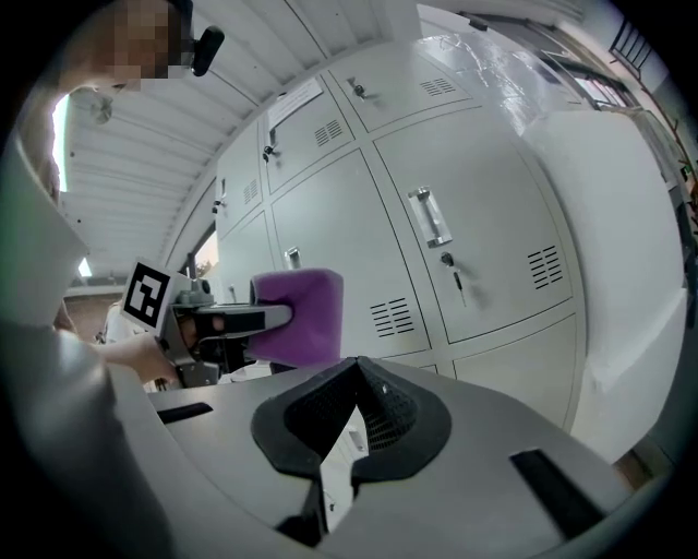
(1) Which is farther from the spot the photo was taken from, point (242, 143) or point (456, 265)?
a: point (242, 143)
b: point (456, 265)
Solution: a: point (242, 143)
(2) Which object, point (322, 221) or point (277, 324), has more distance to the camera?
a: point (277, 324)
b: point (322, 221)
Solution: b: point (322, 221)
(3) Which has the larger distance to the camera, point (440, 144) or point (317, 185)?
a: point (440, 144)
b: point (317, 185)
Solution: b: point (317, 185)
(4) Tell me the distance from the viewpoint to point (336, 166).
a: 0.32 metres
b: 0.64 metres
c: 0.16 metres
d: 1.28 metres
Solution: a: 0.32 metres
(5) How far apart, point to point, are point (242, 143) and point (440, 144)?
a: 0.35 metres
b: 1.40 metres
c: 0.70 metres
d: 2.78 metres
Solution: c: 0.70 metres
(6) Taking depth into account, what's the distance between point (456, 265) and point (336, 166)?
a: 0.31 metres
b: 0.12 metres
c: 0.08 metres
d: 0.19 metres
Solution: a: 0.31 metres
